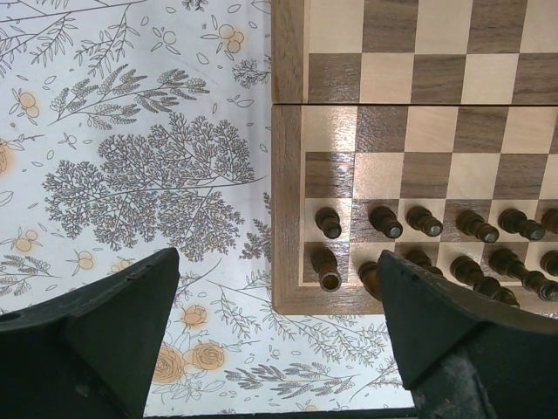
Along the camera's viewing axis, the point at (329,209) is 219 mm out.
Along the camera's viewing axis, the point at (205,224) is 251 mm out.
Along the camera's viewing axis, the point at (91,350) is 81 mm out.
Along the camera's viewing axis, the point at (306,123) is 206 mm out.
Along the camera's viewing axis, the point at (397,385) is 291 mm out.
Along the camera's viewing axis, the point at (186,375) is 287 mm out.
